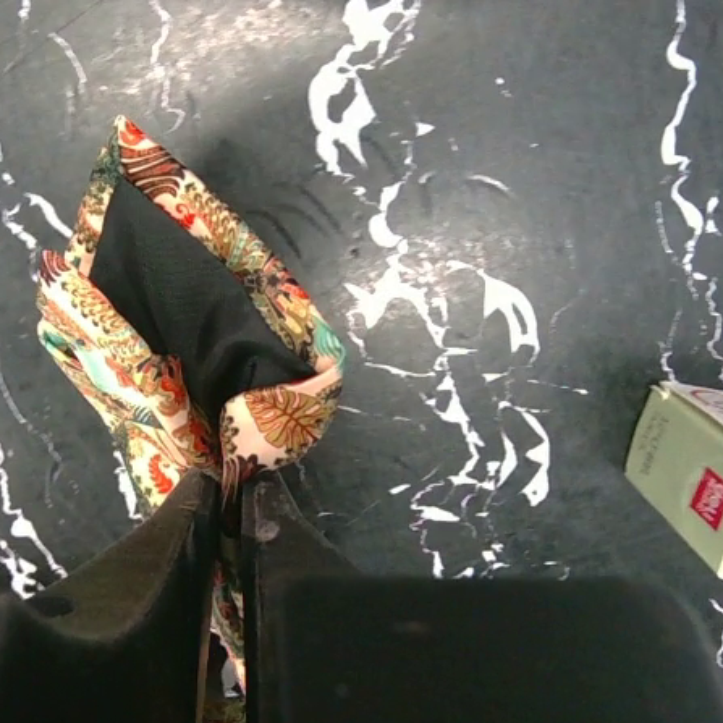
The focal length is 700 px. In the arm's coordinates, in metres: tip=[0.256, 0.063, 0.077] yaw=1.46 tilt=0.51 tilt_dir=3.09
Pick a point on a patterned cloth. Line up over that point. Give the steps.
Patterned cloth: pixel (125, 376)
Going straight down, the gripper lands at: (244, 374)
Offset right in the picture ≈ -0.019 m
Offset up in the picture ≈ 0.025 m
Picture right, in the arm's axes = (cos(yaw), sin(yaw)) = (cos(1.46), sin(1.46)) = (0.111, 0.994)
Picture up, in the arm's axes = (-sin(yaw), cos(yaw)) = (-0.994, 0.111)
Move = offset right * picture right + offset up * picture up = -0.019 * (0.111, 0.994) + 0.025 * (-0.994, 0.111) = (-0.027, -0.016) m
Target = tip + move = (0.256, 0.063) + (-0.027, -0.016) = (0.229, 0.047) m
Distance to move = sqrt((-0.027)^2 + (-0.016)^2) = 0.031 m
Lined up before moving (within 0.02 m)? 0.031 >= 0.02, so no
